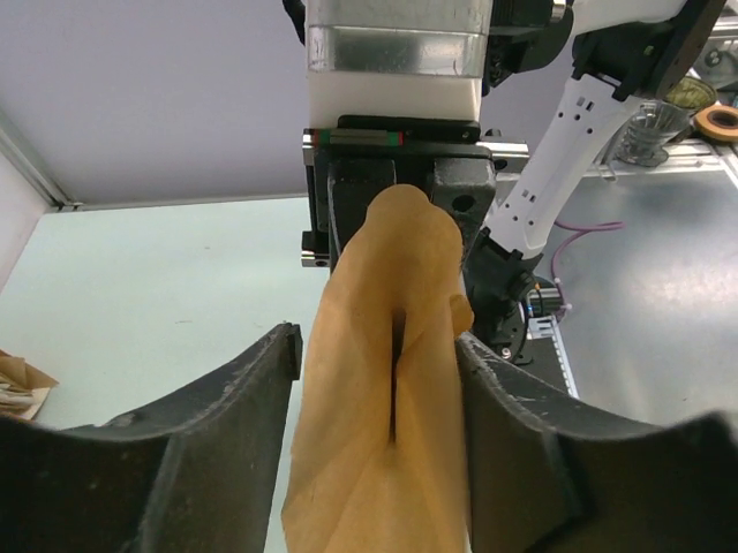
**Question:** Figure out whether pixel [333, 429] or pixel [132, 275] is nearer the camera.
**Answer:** Pixel [333, 429]

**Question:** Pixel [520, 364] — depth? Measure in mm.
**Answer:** 599 millimeters

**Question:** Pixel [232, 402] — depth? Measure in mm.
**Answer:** 85 millimeters

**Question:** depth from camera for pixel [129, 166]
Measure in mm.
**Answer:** 814 millimeters

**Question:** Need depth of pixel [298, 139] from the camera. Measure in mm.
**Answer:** 789 millimeters

